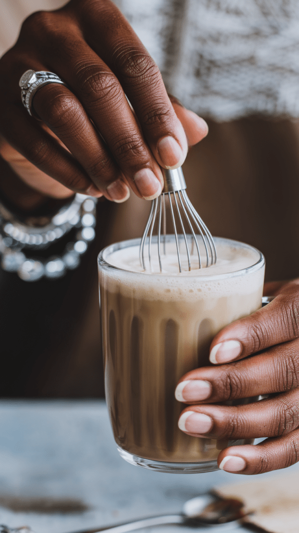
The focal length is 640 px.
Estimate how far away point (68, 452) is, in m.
0.385
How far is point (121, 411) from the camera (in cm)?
31.4
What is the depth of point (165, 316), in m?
0.284
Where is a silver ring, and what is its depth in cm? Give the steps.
Pixel: (35, 84)
Edge pixels: (22, 96), (52, 72)
Size in pixels = sqrt((52 - 22)^2 + (96 - 72)^2) = 38 px
Real size ≈ 1.8 cm
Depth = focal length * real size / size in pixels = 640 * 1.8 / 38 = 30.3 cm
